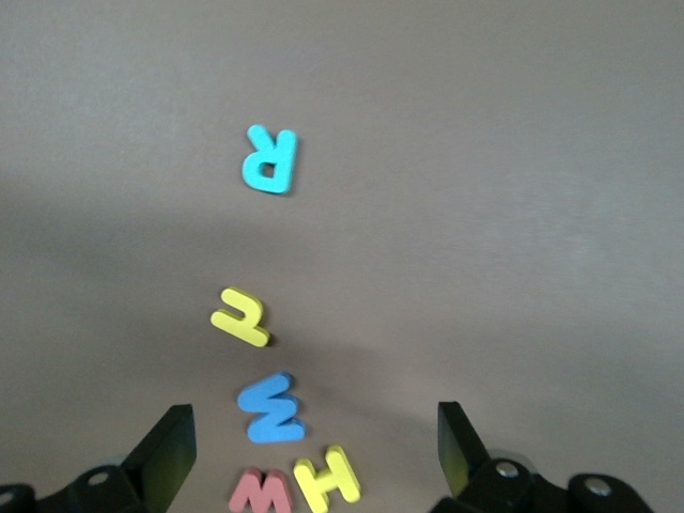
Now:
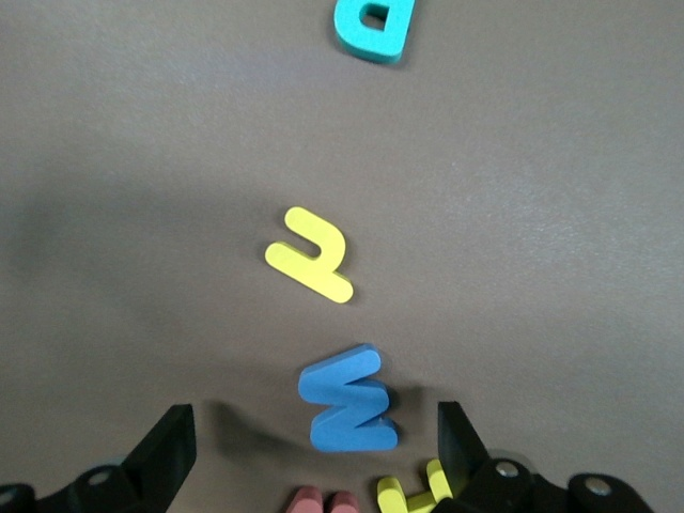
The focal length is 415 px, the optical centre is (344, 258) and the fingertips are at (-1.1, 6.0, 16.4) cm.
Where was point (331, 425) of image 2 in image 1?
[261, 426]
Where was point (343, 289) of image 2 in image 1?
[261, 338]
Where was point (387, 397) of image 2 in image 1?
[295, 405]
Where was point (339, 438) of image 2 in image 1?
[267, 434]
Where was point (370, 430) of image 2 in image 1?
[286, 427]
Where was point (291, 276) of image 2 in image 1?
[227, 331]
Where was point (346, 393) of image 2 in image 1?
[269, 404]
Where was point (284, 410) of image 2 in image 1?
[228, 417]
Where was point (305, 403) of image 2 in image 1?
[242, 412]
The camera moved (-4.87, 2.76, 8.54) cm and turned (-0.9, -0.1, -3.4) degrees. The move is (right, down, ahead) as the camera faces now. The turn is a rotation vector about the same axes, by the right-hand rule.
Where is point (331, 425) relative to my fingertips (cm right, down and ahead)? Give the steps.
Match in image 1: (261, 426)
Lens distortion: small
Without the rotation = (261, 426) rotated by (0.9, 0.1, 3.4) degrees = (253, 413)
Shift in x = 253 − 331 = -78 px
Pixels from centre = 253 − 344 = -91 px
Depth = (focal length × move right − pixels from centre × move ahead) / shift = (415 × (-4.87) − (-91) × 8.54) / (-78) = (-2021.05 − (-777.14)) / (-78) = -1243.91 / (-78) = 15.9 cm
Right of the camera = (x − centre x) × depth / focal length = (331 − 344) × 15.9 / 415 = -0.5 cm
Down from the camera = (y − centre y) × depth / focal length = (425 − 258) × 15.9 / 415 = 6.4 cm
From the fingertips = (right, down, depth) − fingertips = (-0.5, 6.4, 15.9) − (-1.1, 6.0, 16.4) = (0.6, 0.4, -0.5) cm
Is that point where the fingertips would close? yes
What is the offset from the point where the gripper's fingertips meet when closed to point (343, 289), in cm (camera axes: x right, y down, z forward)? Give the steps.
Match in image 1: (261, 338)
Lens distortion: small
Without the rotation = (261, 338) rotated by (0.9, 0.1, 3.4) degrees = (258, 326)
Shift in x = 258 − 343 = -85 px
Pixels from centre = 258 − 344 = -86 px
Depth = (focal length × move right − pixels from centre × move ahead) / shift = (415 × (-4.87) − (-86) × 8.54) / (-85) = (-2021.05 − (-734.44)) / (-85) = -1286.61 / (-85) = 15.1 cm
Right of the camera = (x − centre x) × depth / focal length = (343 − 344) × 15.1 / 415 = 0.0 cm
Down from the camera = (y − centre y) × depth / focal length = (289 − 258) × 15.1 / 415 = 1.1 cm
From the fingertips = (right, down, depth) − fingertips = (0.0, 1.1, 15.1) − (-1.1, 6.0, 16.4) = (1.1, -4.9, -1.3) cm
Is that point where the fingertips would close? no
